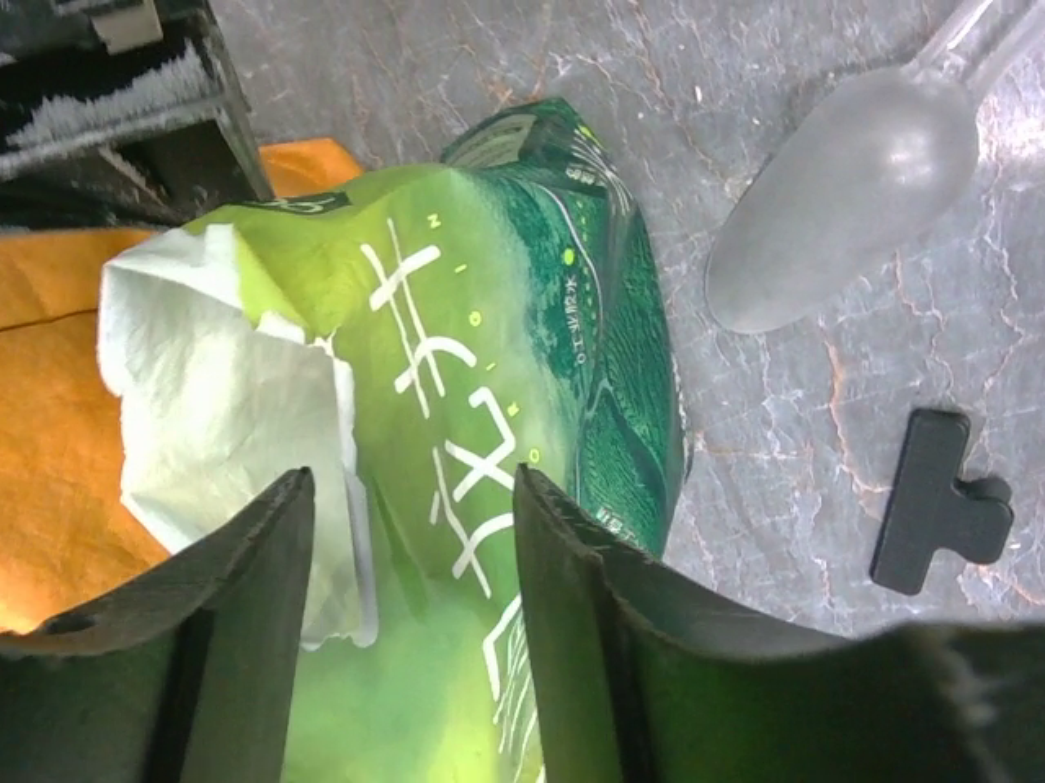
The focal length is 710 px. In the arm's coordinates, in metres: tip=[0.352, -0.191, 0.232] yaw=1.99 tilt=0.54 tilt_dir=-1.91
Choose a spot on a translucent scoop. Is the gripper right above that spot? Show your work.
Translucent scoop: pixel (871, 170)
Where the gripper would land: (440, 445)
Offset right in the picture ≈ 0.095 m
Offset up in the picture ≈ 0.037 m
Picture right, in the arm's axes = (cos(yaw), sin(yaw)) = (cos(1.99), sin(1.99)) = (-0.407, 0.913)
Picture up, in the arm's axes = (-sin(yaw), cos(yaw)) = (-0.913, -0.407)
Move = offset right × picture right + offset up × picture up = 0.095 × (-0.407, 0.913) + 0.037 × (-0.913, -0.407) = (-0.072, 0.072) m
Goal = tip + move = (0.352, -0.191) + (-0.072, 0.072) = (0.280, -0.119) m
Distance to move = √((-0.072)² + 0.072²) = 0.102 m
Lined up (within 0.02 m)? 0.102 ≥ 0.02, so no
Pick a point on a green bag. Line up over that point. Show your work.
Green bag: pixel (394, 333)
Where the gripper would land: (440, 445)
Offset right in the picture ≈ -0.012 m
Offset up in the picture ≈ 0.024 m
Picture right, in the arm's axes = (cos(yaw), sin(yaw)) = (cos(1.99), sin(1.99)) = (-0.407, 0.913)
Picture up, in the arm's axes = (-sin(yaw), cos(yaw)) = (-0.913, -0.407)
Move = offset right × picture right + offset up × picture up = -0.012 × (-0.407, 0.913) + 0.024 × (-0.913, -0.407) = (-0.017, -0.021) m
Goal = tip + move = (0.352, -0.191) + (-0.017, -0.021) = (0.335, -0.212) m
Distance to move = √((-0.017)² + (-0.021)²) = 0.027 m
Lined up before the move (within 0.02 m)? 0.027 ≥ 0.02, so no
